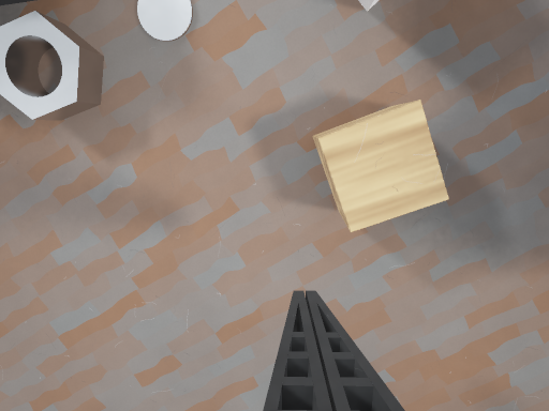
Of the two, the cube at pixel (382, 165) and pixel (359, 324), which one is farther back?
pixel (359, 324)
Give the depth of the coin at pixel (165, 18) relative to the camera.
16.4 cm
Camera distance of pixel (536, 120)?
16.8 cm
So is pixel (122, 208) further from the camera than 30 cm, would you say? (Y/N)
N
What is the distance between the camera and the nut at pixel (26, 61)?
16.5 cm
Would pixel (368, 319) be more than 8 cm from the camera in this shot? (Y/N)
Y
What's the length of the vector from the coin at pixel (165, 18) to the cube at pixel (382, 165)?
11.7 cm
